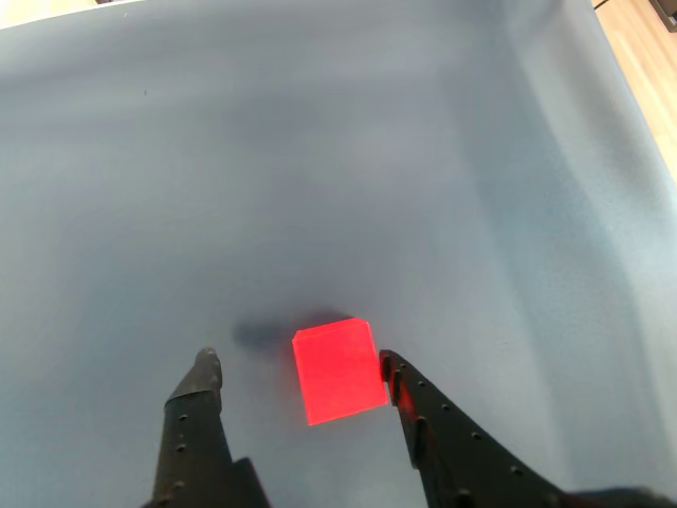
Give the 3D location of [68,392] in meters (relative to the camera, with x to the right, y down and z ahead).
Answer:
(-0.143, 0.075, 0.139)

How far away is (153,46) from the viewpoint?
0.559 ft

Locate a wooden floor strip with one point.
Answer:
(650, 62)

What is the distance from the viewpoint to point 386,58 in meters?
0.182

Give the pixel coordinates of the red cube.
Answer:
(340, 374)

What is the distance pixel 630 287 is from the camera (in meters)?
0.173

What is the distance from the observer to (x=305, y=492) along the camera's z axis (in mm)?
142

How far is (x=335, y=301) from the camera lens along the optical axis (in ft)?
0.519

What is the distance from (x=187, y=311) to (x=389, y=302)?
0.392 feet

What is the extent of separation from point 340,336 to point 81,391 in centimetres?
14.5

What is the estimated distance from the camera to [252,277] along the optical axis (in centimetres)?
15.6

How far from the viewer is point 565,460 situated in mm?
156

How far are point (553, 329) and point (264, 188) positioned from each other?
0.206m

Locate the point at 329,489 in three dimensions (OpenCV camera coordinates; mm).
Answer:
(-1, 129, 142)

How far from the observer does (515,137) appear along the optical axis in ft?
0.606

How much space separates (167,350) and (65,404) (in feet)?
0.194
